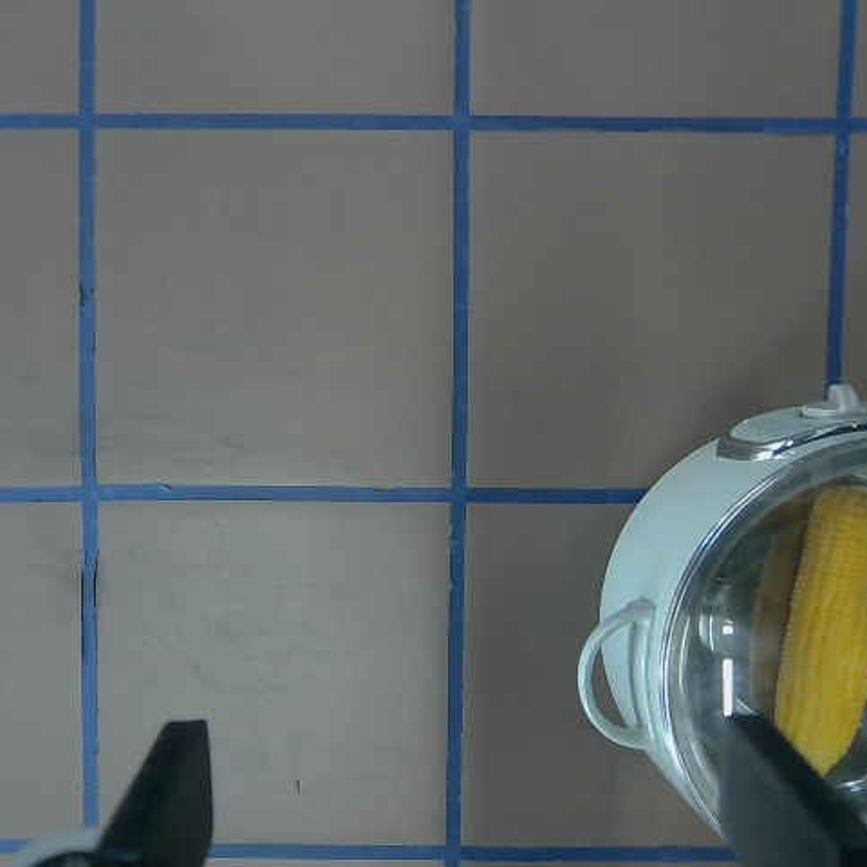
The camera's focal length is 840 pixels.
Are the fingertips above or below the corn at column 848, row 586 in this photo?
below

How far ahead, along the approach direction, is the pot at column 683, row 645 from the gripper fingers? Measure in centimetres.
roughly 24.6 cm

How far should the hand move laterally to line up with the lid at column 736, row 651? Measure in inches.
7.7 in to the right

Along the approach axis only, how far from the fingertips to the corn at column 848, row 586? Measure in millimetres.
roughly 284 mm

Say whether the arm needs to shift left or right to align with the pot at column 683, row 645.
right

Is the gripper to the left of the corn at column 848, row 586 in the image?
yep

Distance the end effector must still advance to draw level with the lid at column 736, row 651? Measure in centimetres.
roughly 33.7 cm

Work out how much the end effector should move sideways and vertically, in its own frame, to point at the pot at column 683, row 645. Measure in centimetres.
13.1 cm to the right, 7.3 cm down

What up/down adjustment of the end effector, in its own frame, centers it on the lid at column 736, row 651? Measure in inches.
4.3 in down

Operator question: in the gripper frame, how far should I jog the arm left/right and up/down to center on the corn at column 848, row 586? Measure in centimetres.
23.2 cm to the right, 5.3 cm down

